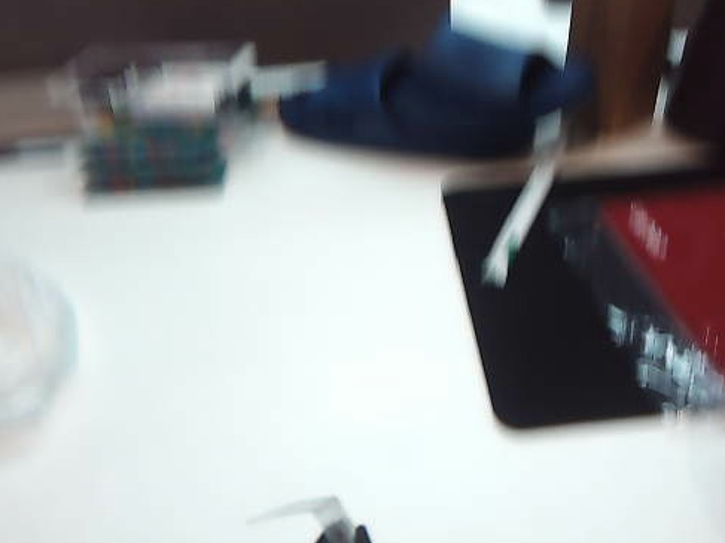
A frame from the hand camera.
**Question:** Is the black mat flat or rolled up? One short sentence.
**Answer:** The black mat is lying flat.

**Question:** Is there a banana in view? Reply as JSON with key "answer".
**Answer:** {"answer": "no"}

**Question:** Please compare the black mat @ column 550, row 310 and the spot at column 198, row 201 and say which is nearer to the camera. Format: JSON
**Answer:** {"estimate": "black mat @ column 550, row 310"}

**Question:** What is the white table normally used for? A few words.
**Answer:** putting things on

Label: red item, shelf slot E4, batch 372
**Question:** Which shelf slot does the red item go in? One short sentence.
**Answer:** The red item goes in shelf slot E4.

**Question:** Tell me how far into the scene the spot at column 325, row 455 sits, measured from the camera. I need it in meters. No need to be exact. Format: JSON
**Answer:** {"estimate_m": 0.38}

